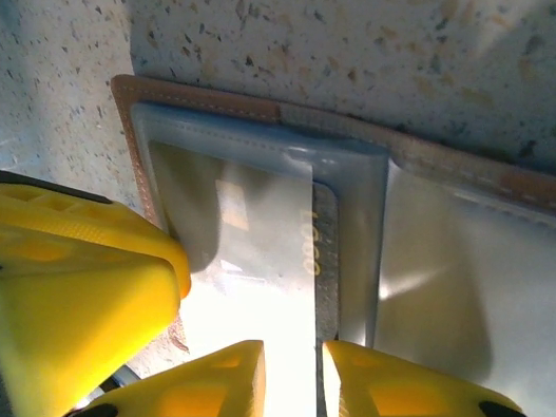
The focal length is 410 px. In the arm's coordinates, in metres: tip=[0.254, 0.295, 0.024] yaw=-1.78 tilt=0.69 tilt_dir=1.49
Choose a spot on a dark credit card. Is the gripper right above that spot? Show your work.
Dark credit card: at (325, 266)
Where the gripper would land: (323, 331)
Offset right in the picture ≈ 0.000 m
Offset up in the picture ≈ 0.020 m
Picture right, in the arm's axes = (cos(yaw), sin(yaw)) = (cos(-1.78), sin(-1.78)) = (-0.208, -0.978)
Picture up, in the arm's axes = (-sin(yaw), cos(yaw)) = (0.978, -0.208)
Move = offset right * picture right + offset up * picture up = 0.000 * (-0.208, -0.978) + 0.020 * (0.978, -0.208) = (0.020, -0.004) m
New position = tip + move = (0.254, 0.295) + (0.020, -0.004) = (0.274, 0.291) m
Distance to move = sqrt(0.020^2 + (-0.004)^2) = 0.02040 m
Lined up (within 0.02 m)? 0.02040 >= 0.02, so no
